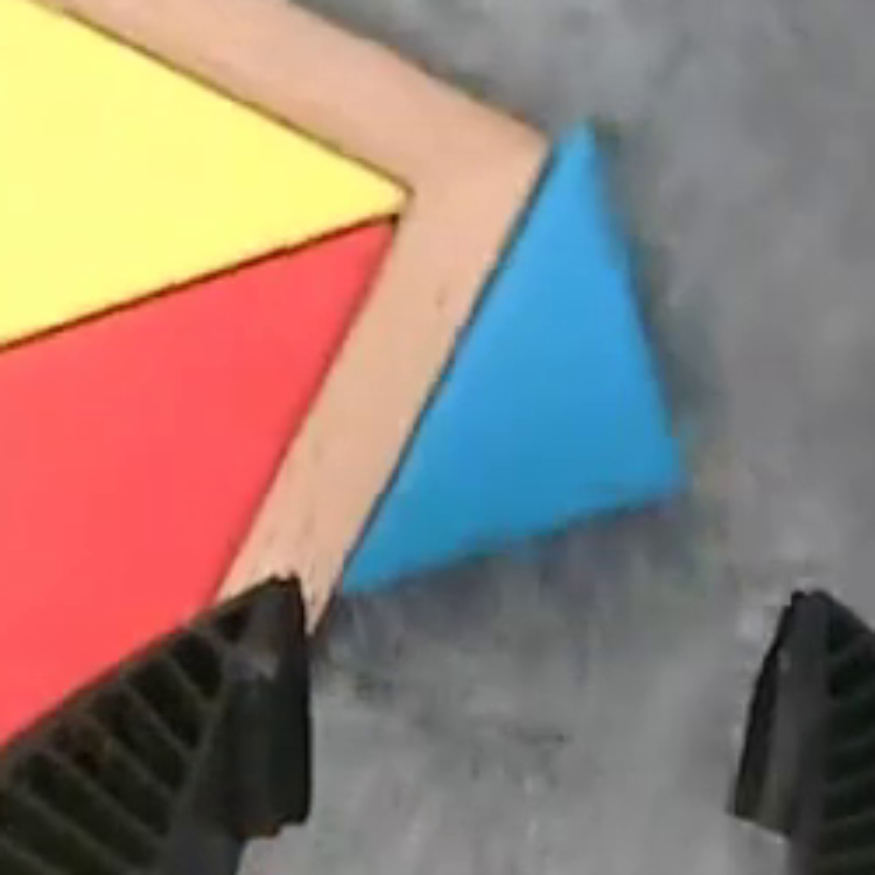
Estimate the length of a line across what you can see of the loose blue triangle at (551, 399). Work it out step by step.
Real size ≈ 2.5 cm
Endpoints: (457, 353), (680, 464)
Apparent size = √((680 − 457)² + (464 − 353)²) = 249 px
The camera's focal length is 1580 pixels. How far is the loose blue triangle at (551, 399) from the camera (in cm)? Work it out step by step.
Distance from the camera = focal length × real size / apparent size = 1580 × 2.5 / 249 = 15.9 cm
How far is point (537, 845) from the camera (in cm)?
16.5
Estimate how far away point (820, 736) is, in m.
0.11
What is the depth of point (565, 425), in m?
0.15
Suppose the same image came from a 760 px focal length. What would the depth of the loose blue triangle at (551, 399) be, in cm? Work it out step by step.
Distance from the camera = focal length × real size / apparent size = 760 × 2.5 / 249 = 7.6 cm
